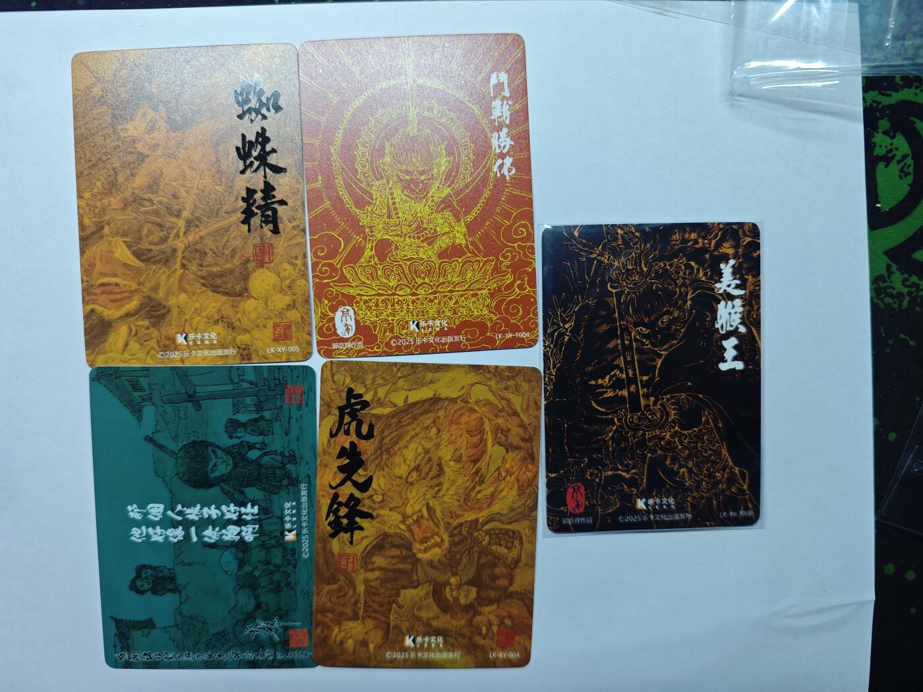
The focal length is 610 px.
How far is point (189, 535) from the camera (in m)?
0.17
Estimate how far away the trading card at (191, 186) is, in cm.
17.2
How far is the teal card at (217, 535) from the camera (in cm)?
17.6
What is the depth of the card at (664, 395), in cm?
17.6
